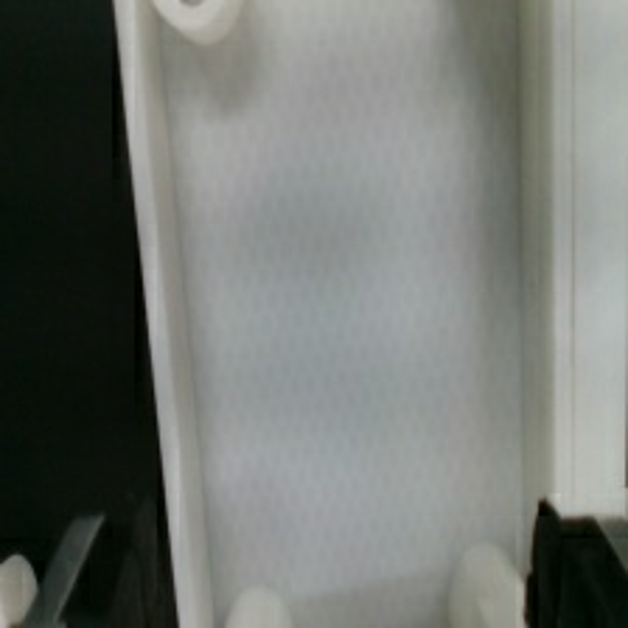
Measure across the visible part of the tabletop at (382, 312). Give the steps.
Real size ≈ 13.7 cm
Endpoints: (191, 316), (519, 310)
Size in the image = √((519 − 191)² + (316 − 310)²) = 328 px
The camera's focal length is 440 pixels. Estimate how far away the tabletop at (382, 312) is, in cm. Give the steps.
Distance = focal length × real size / size in the image = 440 × 13.7 / 328 = 18.4 cm
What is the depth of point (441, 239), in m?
0.183
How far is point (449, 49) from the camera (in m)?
0.174
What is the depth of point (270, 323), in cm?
18.5
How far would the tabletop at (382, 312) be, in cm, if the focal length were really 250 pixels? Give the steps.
Distance = focal length × real size / size in the image = 250 × 13.7 / 328 = 10.4 cm
